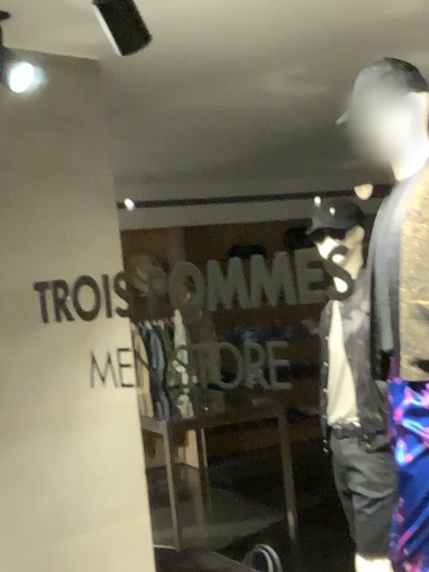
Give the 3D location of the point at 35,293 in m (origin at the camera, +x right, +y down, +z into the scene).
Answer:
(-0.66, 0.03, 3.66)

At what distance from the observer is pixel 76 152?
3.86m

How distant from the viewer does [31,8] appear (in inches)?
121

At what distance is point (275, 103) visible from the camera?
4912mm

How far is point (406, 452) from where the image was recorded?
250 centimetres

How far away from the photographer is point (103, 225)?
392cm

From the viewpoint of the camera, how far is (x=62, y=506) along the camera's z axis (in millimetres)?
3623

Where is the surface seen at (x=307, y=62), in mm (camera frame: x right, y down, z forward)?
(401, -962, 4214)

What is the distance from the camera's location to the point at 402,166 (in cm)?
255

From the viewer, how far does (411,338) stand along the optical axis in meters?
2.47

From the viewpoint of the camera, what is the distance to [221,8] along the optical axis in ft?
10.8
